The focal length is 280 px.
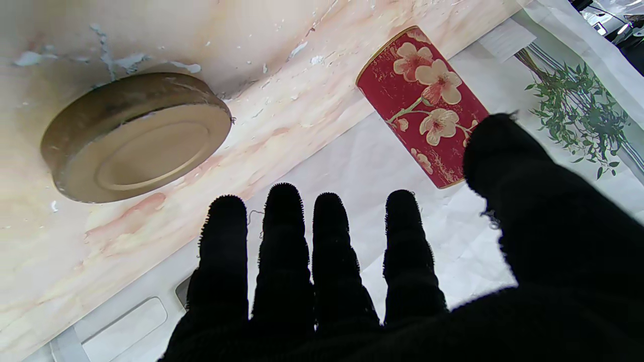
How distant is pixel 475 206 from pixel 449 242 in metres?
0.11

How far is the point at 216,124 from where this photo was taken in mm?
166

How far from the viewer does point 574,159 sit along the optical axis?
668mm

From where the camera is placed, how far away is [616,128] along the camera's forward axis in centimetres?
71.0

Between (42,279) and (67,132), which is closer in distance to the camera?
(67,132)

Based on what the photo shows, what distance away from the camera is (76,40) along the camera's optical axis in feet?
0.31

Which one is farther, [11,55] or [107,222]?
[107,222]

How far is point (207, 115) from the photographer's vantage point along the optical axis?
15.2cm

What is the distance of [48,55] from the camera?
93 mm

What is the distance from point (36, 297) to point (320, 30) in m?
0.34

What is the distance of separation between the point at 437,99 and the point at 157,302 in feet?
1.64

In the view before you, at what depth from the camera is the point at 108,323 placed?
41.6 centimetres

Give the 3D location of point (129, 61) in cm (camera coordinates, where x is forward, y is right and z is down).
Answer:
(11.5, -8.4, -4.9)

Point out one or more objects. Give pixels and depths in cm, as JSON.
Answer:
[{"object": "lid", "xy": [136, 138], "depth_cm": 12.7}]

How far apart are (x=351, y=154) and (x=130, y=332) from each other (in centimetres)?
48.6

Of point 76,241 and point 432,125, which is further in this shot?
point 432,125

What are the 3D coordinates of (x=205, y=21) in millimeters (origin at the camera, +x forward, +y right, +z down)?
(124, -55, -71)

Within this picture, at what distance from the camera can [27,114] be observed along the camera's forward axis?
105mm
